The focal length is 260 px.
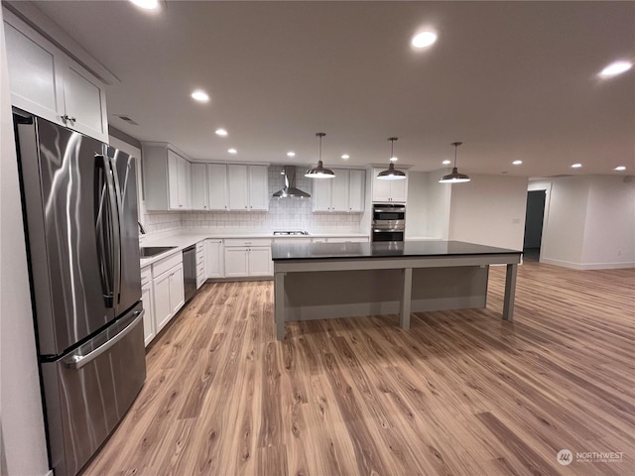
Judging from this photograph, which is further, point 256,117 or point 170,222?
point 170,222

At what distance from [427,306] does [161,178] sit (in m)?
4.43

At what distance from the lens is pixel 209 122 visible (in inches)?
119

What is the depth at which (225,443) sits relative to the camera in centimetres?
157

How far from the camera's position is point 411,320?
336cm

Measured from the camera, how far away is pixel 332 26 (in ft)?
4.75

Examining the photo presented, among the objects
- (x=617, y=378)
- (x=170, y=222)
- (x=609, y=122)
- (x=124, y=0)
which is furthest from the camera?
(x=170, y=222)

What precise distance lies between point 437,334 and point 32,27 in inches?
157

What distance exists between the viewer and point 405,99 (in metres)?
2.36

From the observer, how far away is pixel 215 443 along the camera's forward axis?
1.57m

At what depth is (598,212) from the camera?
6508mm

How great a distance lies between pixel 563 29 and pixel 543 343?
9.36 ft

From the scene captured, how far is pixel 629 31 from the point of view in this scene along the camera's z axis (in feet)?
4.76

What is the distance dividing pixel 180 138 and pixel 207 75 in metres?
2.08

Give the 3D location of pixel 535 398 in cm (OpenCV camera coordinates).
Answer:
(164, 121, 198)

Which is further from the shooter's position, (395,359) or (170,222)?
(170,222)

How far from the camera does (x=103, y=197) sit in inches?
60.5

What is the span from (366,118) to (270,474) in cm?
302

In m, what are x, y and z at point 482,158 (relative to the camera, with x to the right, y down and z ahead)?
(2.96, -1.43, 4.70)

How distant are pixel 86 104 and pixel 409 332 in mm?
3596

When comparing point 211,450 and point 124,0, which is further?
point 211,450

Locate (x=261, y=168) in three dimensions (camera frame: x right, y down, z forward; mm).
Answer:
(-1163, -1451, 5449)

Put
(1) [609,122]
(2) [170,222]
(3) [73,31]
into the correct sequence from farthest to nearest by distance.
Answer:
(2) [170,222]
(1) [609,122]
(3) [73,31]
